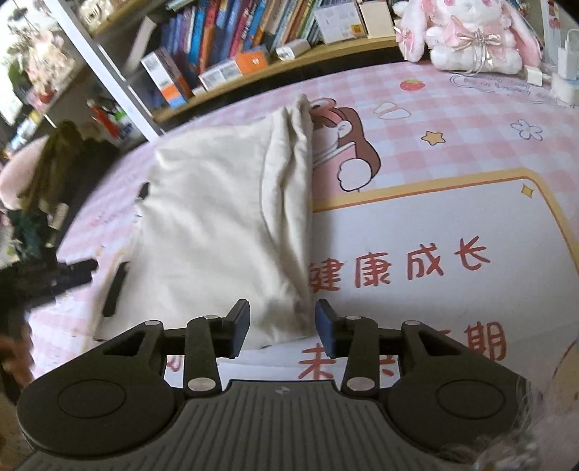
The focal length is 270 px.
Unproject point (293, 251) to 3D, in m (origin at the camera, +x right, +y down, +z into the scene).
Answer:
(0.009, 0.008, 0.194)

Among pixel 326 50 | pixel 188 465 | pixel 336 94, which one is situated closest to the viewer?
pixel 188 465

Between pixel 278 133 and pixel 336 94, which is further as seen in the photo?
pixel 336 94

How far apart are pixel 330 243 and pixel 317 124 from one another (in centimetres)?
18.7

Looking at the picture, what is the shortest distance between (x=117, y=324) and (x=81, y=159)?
60.3cm

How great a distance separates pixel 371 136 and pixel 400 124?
39 mm

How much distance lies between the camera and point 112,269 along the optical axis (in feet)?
1.032

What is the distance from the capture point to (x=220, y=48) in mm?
461

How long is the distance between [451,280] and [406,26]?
39.5 cm

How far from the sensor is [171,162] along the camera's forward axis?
0.359 m

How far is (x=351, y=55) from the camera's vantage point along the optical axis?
401mm

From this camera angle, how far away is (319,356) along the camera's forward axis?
0.522 ft

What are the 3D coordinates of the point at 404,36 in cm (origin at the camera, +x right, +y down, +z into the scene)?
(19.5, -32.3, 30.1)

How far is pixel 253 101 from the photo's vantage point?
0.452 meters

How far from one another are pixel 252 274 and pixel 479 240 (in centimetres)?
16.7

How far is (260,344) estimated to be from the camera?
0.174 metres

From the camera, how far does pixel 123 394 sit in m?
0.044

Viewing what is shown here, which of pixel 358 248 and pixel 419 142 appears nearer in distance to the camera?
pixel 358 248

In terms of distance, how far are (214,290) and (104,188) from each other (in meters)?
0.542

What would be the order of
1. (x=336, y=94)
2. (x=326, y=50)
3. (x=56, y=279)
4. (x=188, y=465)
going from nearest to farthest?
(x=188, y=465) → (x=56, y=279) → (x=336, y=94) → (x=326, y=50)

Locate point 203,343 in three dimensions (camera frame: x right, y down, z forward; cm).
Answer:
(-2.5, 3.2, 7.9)

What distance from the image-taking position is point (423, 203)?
0.193 metres

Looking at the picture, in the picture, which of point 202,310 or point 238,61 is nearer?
point 202,310
